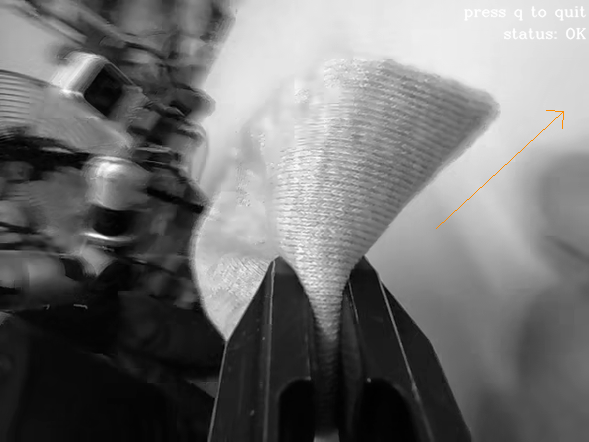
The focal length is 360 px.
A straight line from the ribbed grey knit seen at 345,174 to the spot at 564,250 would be 6 in long.
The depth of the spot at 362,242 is 3 in.
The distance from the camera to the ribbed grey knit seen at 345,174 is 3 in.
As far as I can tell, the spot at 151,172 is 16 in from the camera.
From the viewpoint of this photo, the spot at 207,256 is 6 in away.
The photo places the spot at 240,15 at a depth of 31 in.
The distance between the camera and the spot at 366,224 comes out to 3 in.
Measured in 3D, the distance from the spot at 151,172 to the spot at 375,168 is 16 in.
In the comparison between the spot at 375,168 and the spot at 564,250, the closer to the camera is the spot at 375,168.
